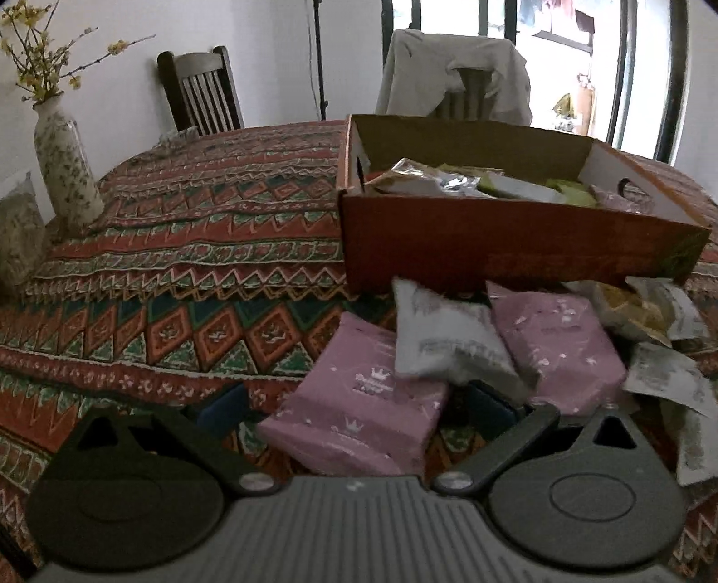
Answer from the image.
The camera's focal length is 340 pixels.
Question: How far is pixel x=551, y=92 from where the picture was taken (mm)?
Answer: Pixel x=551, y=92 sits about 2797 millimeters away.

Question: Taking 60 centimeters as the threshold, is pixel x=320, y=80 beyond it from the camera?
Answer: Yes.

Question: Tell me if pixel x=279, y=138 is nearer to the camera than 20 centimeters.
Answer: No.

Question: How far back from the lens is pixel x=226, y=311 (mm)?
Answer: It's 211 millimeters away.

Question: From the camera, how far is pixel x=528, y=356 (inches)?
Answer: Somewhere near 6.0 inches.

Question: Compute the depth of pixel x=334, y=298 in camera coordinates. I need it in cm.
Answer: Pixel x=334, y=298 sits about 21.8 centimeters away.

